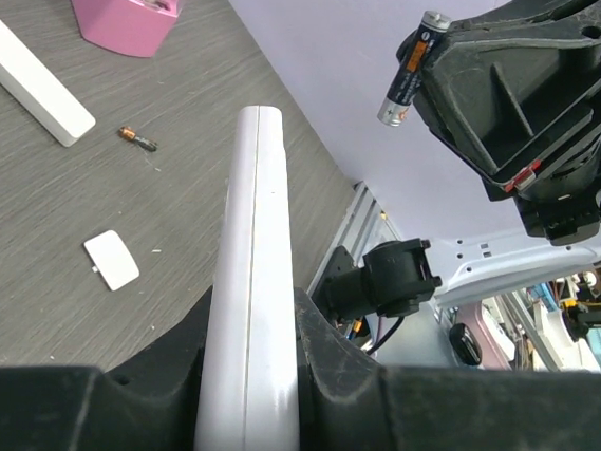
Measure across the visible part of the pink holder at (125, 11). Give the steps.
Actual size ~ 10.3 cm
Edge pixels: (77, 19), (175, 19)
Size in the image = 175 - 77 = 98 px
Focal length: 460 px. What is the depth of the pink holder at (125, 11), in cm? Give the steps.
Distance = focal length * actual size / size in the image = 460 * 10.3 / 98 = 48.3 cm
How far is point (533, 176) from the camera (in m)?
0.215
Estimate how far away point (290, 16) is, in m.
0.739
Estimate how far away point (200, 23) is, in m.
0.661
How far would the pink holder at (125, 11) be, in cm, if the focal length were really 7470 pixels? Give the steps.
Distance = focal length * actual size / size in the image = 7470 * 10.3 / 98 = 785.1 cm
